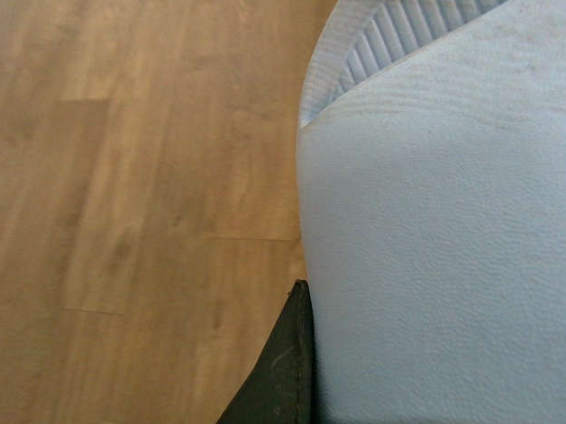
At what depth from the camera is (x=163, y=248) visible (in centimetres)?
48.7

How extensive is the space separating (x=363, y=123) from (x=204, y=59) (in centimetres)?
57.3

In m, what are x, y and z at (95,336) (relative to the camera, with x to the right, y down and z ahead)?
(-0.246, 0.164, 0.467)

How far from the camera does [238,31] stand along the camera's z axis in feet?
1.92

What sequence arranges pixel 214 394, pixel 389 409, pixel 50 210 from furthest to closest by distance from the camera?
pixel 50 210
pixel 214 394
pixel 389 409

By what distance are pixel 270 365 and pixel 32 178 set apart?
658 mm

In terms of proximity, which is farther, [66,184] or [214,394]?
[66,184]

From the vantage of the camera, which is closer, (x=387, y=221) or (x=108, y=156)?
(x=387, y=221)

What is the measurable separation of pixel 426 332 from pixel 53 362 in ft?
1.81

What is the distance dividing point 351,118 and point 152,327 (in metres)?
0.45

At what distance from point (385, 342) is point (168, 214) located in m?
0.47

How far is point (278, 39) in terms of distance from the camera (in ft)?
1.85

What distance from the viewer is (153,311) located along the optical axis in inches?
18.22

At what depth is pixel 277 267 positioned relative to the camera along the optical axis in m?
0.45

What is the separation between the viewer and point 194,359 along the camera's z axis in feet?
1.42

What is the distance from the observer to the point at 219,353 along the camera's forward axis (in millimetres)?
430

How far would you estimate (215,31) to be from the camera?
1.959ft

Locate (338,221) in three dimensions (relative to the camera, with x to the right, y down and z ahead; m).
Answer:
(0.011, 0.002, 0.074)

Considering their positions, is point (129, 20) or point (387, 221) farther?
point (129, 20)

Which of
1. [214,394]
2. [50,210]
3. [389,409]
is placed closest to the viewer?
[389,409]

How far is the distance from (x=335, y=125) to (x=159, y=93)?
567 mm

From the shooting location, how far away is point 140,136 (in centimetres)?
55.5

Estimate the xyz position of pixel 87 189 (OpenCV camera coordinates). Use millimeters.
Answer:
(-297, -34, 545)
